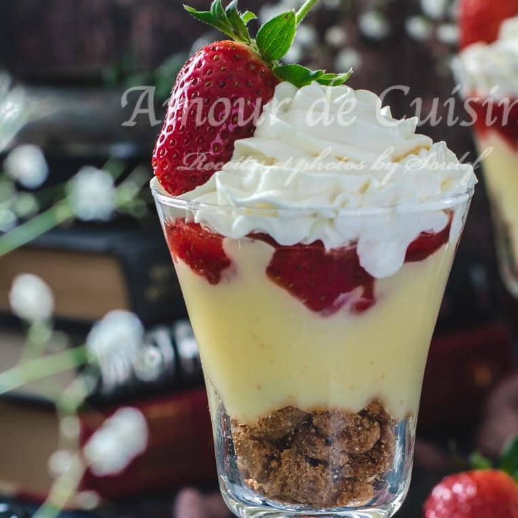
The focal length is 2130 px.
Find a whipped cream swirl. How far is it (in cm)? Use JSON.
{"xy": [335, 177], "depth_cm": 51.4}
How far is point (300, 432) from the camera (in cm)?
53.7
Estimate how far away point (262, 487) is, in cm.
54.5
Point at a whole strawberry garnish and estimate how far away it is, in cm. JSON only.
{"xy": [226, 93], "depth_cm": 52.3}
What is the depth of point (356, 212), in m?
0.510
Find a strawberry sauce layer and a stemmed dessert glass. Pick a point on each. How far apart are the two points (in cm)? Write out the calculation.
Strawberry sauce layer: pixel (297, 266), depth ≈ 51.9 cm
Stemmed dessert glass: pixel (317, 450), depth ≈ 53.6 cm
Difference in the image plane ≈ 4.5 cm
Depth difference = 53.6 - 51.9 = 1.7 cm
Straight-line distance = √(difference in the image plane² + depth difference²) = √(4.5² + 1.7²) = 4.8 cm
